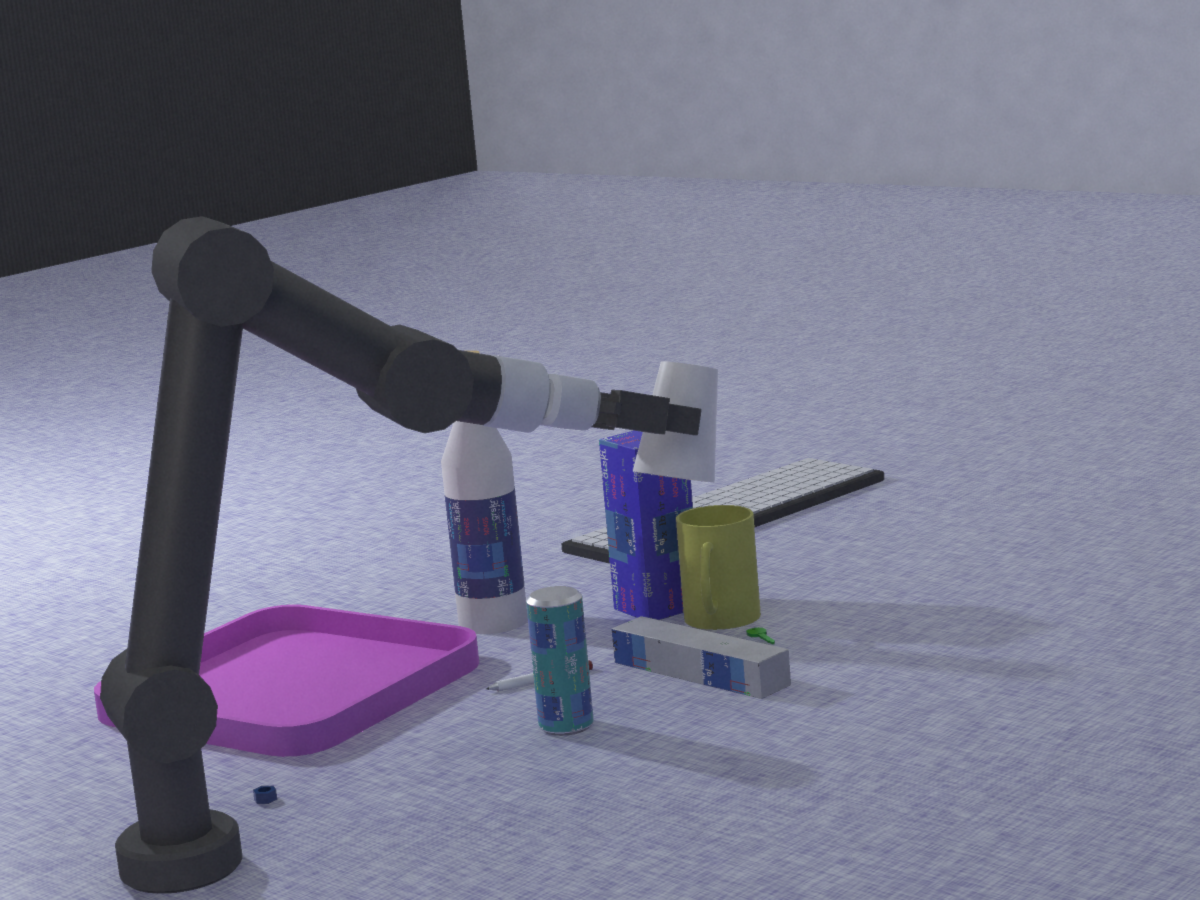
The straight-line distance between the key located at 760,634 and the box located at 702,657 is 0.15 m.
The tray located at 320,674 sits 2.49 m from the camera.
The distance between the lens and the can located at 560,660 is 2.24 m.
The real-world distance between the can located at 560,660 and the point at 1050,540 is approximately 0.74 m.
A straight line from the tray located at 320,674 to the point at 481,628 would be 0.19 m long.
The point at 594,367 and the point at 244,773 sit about 1.68 m from each other.
